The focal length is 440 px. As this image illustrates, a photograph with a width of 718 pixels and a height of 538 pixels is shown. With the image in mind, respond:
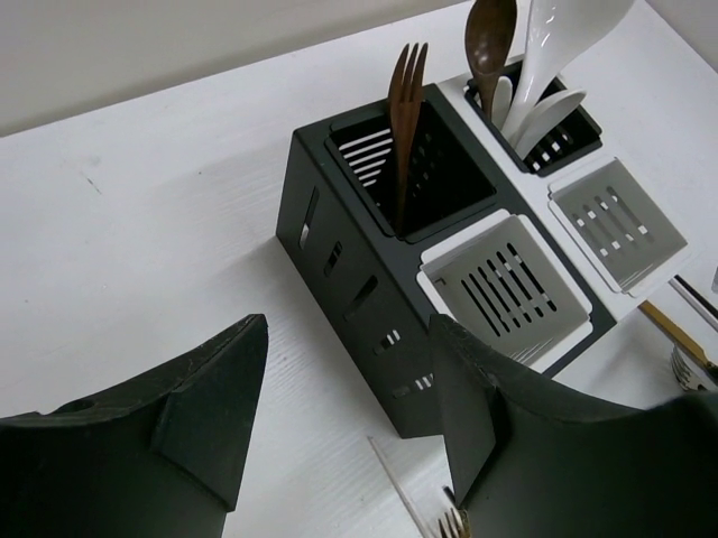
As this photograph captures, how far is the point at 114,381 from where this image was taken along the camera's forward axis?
11.38 inches

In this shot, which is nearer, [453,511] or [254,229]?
[453,511]

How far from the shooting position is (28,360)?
281 mm

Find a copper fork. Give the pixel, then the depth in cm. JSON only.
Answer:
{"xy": [406, 101], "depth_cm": 26.4}

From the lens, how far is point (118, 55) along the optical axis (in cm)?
33.9

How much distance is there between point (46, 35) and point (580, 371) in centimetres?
48.5

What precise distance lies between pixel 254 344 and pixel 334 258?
5.83 inches

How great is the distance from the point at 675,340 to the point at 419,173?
1.037 ft

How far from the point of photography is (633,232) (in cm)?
31.9

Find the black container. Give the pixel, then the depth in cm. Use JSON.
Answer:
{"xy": [347, 281], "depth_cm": 27.7}

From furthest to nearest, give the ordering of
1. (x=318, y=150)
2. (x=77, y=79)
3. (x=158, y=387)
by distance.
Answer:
(x=77, y=79) → (x=318, y=150) → (x=158, y=387)

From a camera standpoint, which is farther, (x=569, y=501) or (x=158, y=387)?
(x=158, y=387)

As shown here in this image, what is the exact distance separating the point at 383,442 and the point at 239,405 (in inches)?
8.92

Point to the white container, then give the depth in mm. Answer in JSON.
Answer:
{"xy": [620, 224], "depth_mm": 325}

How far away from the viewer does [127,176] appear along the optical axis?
0.345 metres

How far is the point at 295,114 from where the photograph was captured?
0.410m

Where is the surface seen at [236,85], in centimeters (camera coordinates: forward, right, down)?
(40.5, -11.7, -17.6)

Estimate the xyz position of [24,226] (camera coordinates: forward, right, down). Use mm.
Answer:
(311, -242, -35)

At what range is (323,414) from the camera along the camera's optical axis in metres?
0.316

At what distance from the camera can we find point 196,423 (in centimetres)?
8.7
